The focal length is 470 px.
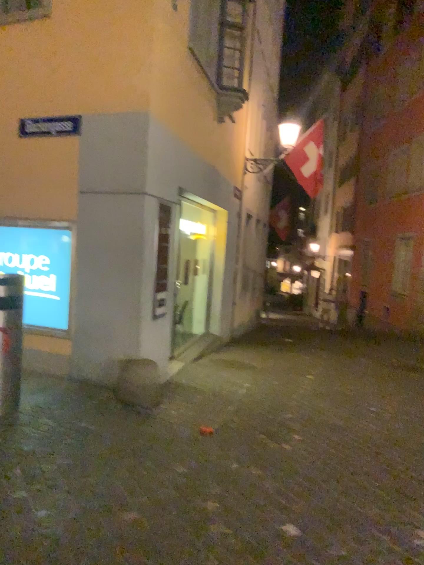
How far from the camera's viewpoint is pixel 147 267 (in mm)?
4824

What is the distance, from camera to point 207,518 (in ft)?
9.10

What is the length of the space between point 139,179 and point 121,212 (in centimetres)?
39

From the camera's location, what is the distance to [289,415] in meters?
4.77

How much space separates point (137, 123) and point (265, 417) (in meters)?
3.22

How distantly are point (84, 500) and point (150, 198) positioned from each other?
116 inches

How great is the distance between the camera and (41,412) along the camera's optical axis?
13.7 feet

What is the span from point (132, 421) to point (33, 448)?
955mm

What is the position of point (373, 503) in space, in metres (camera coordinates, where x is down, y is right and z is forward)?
(1.49, 1.06, 3.09)

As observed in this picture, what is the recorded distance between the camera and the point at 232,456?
3670mm

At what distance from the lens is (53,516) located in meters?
2.68

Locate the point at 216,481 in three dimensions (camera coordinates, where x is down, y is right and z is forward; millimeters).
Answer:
(1410, 36, 3246)

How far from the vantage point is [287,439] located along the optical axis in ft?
13.6

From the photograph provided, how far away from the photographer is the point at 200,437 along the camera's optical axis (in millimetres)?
4039

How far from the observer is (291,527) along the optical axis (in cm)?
274

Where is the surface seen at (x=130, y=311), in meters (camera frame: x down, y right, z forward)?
(0.36, -0.84, 4.89)

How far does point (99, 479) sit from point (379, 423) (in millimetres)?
2864
